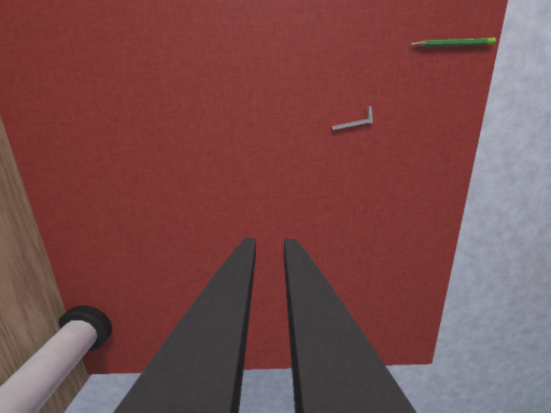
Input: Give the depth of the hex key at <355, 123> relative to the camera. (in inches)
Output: About 14.4 in from the camera.
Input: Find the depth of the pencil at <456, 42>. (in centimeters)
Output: Close to 33.6 cm.
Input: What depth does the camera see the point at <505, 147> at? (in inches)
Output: Its depth is about 49.5 in.
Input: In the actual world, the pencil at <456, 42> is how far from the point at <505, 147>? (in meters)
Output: ~1.297 m
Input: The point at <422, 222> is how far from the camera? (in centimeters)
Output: Depth: 42.1 cm.
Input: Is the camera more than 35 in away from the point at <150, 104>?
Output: nope
